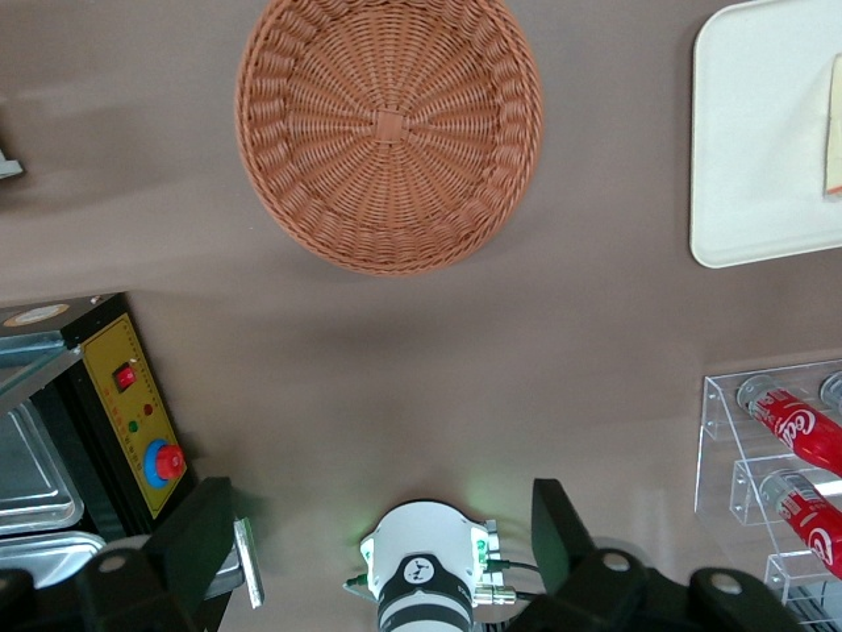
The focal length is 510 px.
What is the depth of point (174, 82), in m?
0.517
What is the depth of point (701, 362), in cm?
64.8
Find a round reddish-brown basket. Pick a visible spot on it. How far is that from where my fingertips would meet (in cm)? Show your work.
Where the fingertips would meet: pixel (386, 486), depth ≈ 16.3 cm
Round reddish-brown basket: pixel (390, 115), depth ≈ 51.5 cm
Ahead = object depth − fingertip depth = 51.5 − 16.3 = 35.2 cm
Right of the fingertips ≈ -2.3 cm
Down from the fingertips ≈ -26.2 cm
Total distance = √(ahead² + right² + down²) = √(35.2² + (-2.3)² + (-26.2)²) = 43.9 cm
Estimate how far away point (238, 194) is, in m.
0.561
